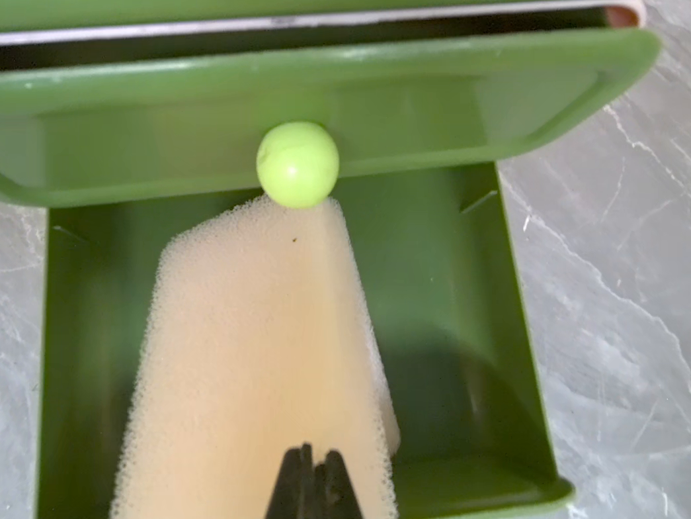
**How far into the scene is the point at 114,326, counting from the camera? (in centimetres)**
20.7cm

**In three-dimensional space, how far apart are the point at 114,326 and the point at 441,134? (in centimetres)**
16.9cm

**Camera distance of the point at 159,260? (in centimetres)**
21.7cm

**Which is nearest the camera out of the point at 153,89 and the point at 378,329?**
The point at 153,89

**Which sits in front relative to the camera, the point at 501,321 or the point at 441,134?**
The point at 441,134

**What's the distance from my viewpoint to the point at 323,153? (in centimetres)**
12.0cm

